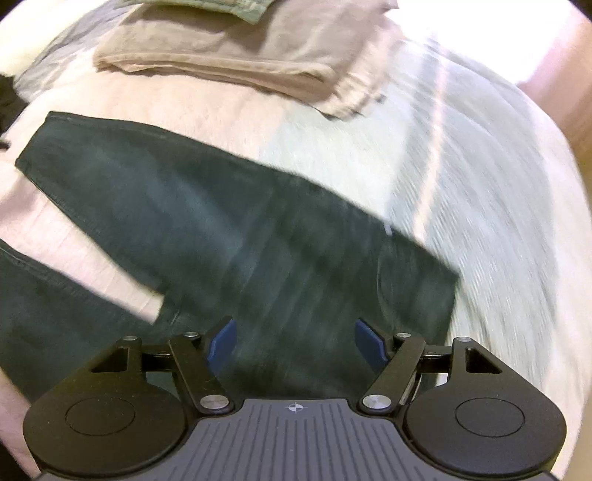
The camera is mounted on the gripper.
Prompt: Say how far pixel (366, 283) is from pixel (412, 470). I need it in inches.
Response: 11 inches

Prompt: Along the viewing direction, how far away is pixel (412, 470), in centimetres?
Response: 4 centimetres

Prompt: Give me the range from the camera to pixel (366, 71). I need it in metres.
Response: 0.44 metres

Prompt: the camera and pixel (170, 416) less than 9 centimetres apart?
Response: yes

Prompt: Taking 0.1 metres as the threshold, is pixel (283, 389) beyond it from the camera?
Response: yes

